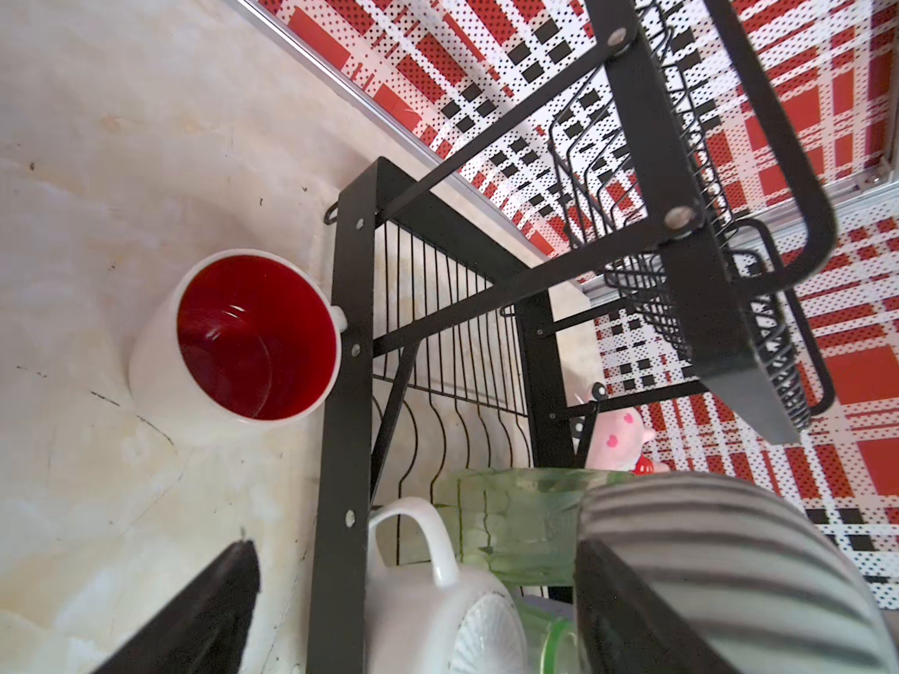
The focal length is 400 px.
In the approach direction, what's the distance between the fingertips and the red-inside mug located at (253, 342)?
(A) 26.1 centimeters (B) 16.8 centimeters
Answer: B
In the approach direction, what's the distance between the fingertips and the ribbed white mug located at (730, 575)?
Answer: 0.8 centimeters
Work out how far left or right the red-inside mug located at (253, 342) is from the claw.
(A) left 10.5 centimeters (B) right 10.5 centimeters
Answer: A
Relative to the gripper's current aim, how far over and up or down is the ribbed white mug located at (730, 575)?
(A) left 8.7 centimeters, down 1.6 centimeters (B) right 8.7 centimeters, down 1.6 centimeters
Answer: B
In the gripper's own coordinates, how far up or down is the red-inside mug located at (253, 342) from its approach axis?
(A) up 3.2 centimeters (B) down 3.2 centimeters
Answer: B
